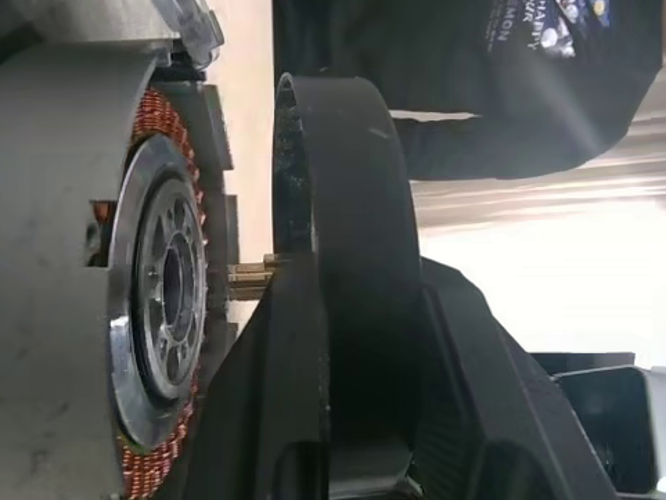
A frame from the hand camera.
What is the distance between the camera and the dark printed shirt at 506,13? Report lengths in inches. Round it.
I'd say 29 in.

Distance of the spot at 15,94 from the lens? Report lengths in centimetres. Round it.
The depth is 8 cm.

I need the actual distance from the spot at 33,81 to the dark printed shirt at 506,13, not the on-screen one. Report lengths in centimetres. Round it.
Straight line: 77 cm.

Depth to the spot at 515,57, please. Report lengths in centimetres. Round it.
It's 77 cm away.

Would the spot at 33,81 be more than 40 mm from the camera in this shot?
Yes.

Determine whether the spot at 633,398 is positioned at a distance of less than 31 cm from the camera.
Yes.

